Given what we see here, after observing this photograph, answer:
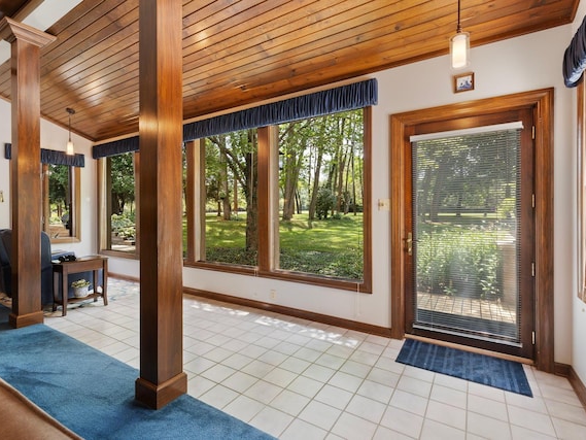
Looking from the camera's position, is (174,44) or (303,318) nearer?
(174,44)

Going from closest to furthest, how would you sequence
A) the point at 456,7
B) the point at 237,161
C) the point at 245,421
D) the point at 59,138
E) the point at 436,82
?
the point at 245,421 → the point at 456,7 → the point at 436,82 → the point at 237,161 → the point at 59,138

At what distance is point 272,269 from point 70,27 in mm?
3399

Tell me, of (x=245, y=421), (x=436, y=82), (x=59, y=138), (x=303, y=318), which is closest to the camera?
(x=245, y=421)

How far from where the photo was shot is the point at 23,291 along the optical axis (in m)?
3.15

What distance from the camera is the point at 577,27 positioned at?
7.57 ft

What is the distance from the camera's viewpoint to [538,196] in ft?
8.45

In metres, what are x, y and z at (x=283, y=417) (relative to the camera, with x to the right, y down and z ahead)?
(-0.06, 1.20, 1.93)

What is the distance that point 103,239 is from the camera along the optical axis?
242 inches

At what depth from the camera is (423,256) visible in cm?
310

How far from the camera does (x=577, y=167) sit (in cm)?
231

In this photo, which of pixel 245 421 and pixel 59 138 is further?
pixel 59 138

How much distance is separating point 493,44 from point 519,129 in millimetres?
731

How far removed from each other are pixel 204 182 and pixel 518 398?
14.1 feet

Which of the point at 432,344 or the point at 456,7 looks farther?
the point at 432,344

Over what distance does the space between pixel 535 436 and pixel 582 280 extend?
3.46 feet

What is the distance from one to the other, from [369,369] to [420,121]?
7.36 ft

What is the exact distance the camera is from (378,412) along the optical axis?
200 centimetres

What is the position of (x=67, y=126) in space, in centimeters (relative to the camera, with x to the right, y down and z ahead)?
(-413, -172, 566)

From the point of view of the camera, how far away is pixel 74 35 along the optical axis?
3.29 meters

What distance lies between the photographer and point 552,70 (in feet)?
8.21

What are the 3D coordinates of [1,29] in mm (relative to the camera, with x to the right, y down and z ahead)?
(-2917, -1905, 3069)

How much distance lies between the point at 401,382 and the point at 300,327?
1.30 m
